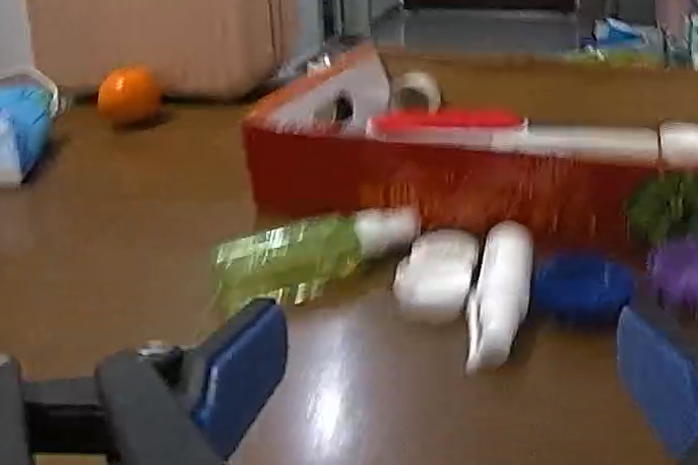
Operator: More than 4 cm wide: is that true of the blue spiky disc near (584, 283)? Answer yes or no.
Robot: Yes.
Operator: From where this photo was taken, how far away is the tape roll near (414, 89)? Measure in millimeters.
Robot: 682 mm.
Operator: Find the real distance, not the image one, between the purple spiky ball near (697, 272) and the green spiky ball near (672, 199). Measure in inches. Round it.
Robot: 2 in.
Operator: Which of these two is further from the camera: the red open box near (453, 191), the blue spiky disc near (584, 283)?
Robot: The red open box.
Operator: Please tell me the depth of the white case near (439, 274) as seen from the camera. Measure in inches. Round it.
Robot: 16 in.
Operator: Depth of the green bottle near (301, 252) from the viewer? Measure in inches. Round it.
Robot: 17 in.
